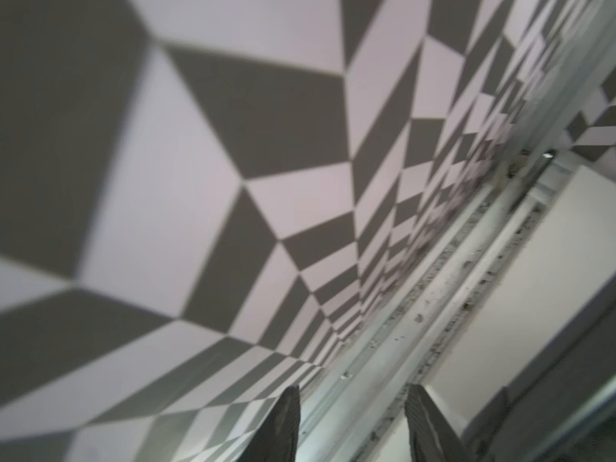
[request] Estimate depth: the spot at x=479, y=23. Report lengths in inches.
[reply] 2.8 in
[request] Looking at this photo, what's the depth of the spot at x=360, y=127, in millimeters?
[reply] 61 mm
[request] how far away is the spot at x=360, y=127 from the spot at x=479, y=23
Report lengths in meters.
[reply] 0.049 m
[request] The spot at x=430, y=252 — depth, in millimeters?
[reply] 227 mm
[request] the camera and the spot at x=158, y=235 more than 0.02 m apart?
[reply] yes
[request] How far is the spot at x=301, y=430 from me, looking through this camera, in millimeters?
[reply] 190 mm
